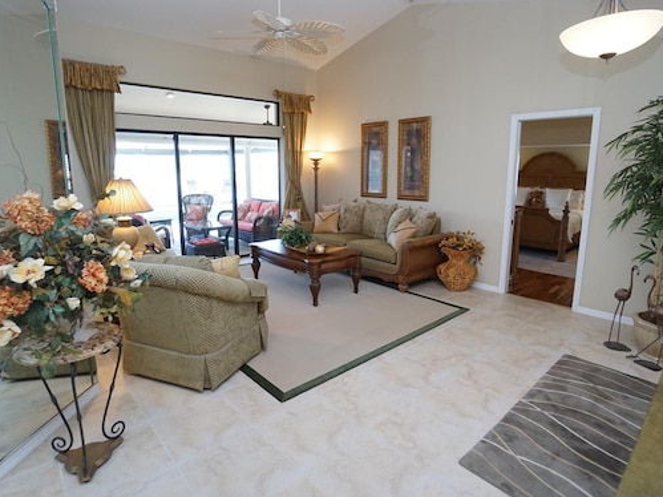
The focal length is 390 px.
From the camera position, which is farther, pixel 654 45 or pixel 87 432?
pixel 654 45

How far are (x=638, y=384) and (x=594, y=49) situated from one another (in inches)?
91.0

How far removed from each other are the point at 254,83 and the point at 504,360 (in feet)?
17.5

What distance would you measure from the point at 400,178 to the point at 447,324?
8.61 ft

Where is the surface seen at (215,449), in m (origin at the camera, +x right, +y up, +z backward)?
(-0.62, -1.07, -2.14)

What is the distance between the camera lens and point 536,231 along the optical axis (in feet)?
21.6

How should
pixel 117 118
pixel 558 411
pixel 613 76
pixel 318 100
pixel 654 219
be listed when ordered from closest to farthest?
pixel 558 411 → pixel 654 219 → pixel 613 76 → pixel 117 118 → pixel 318 100

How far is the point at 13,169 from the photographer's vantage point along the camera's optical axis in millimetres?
2524

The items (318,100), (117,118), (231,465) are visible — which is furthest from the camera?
(318,100)

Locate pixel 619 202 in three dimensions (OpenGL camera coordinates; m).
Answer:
(2.81, 0.45, -3.66)

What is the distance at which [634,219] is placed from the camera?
143 inches

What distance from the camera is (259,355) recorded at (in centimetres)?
313

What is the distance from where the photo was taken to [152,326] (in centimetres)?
266

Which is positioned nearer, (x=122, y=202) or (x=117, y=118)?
(x=122, y=202)

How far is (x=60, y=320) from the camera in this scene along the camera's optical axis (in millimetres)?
1864

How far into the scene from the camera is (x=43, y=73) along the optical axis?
2.85 metres

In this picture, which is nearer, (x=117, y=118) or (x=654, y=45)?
(x=654, y=45)

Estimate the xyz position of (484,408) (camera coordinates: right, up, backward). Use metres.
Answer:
(0.96, -1.01, -2.44)

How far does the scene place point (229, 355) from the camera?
9.09ft

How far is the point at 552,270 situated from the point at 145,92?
6.26 meters

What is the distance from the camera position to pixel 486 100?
4.54m

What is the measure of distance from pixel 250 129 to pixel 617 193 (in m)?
5.01

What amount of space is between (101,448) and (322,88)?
20.1 ft
